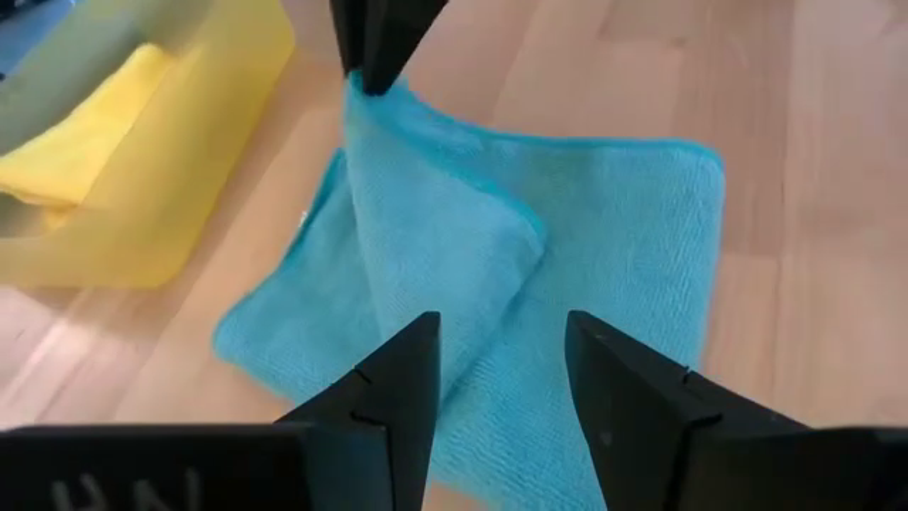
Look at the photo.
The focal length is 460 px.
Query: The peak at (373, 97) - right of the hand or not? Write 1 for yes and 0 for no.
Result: 0
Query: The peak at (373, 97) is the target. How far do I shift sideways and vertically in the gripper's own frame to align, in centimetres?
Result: left: 4.7, up: 5.4
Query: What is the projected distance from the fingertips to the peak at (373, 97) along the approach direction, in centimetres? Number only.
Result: 11.2
